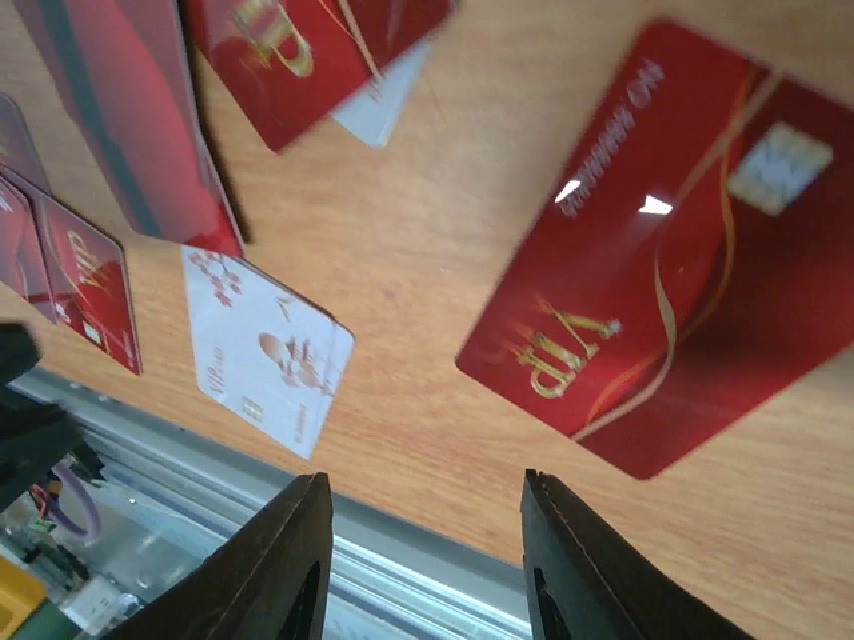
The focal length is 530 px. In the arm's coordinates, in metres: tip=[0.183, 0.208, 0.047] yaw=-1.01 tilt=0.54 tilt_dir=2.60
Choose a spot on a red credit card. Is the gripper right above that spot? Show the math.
Red credit card: at (677, 286)
Spot straight below the gripper: (508, 366)
Error right in the picture ~ 0.029 m
Error up in the picture ~ 0.033 m
Picture right, in the arm's axes = (cos(yaw), sin(yaw)) = (cos(-1.01), sin(-1.01)) = (0.532, -0.847)
Picture up, in the arm's axes = (-sin(yaw), cos(yaw)) = (0.847, 0.532)
Move = error right * picture right + error up * picture up = 0.029 * (0.532, -0.847) + 0.033 * (0.847, 0.532) = (0.043, -0.007) m
Target = tip + move = (0.183, 0.208) + (0.043, -0.007) = (0.226, 0.201) m
Length of the move = sqrt(0.043**2 + (-0.007)**2) = 0.044 m
Lined up (within 0.02 m)? 0.044 >= 0.02, so no
